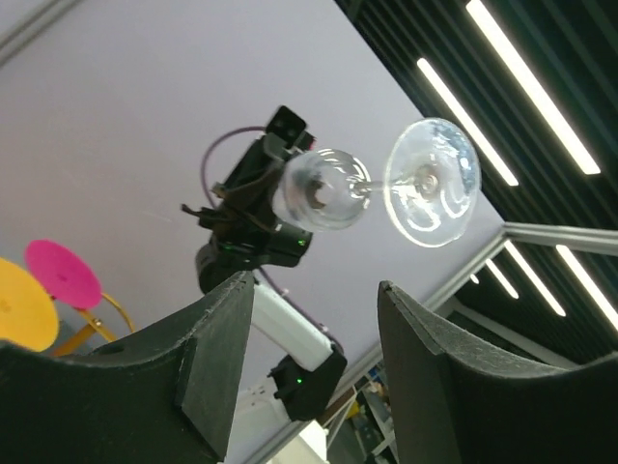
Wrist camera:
* **depth difference (the point at (523, 318) farther than the point at (517, 175)):** 1.95 meters
* **the point at (115, 224) minus the point at (443, 338) depth:** 0.74 meters
* **the point at (517, 175) to the point at (115, 224) straight line:** 2.92 meters
* **the point at (567, 276) distance from viewpoint:** 3.42 meters
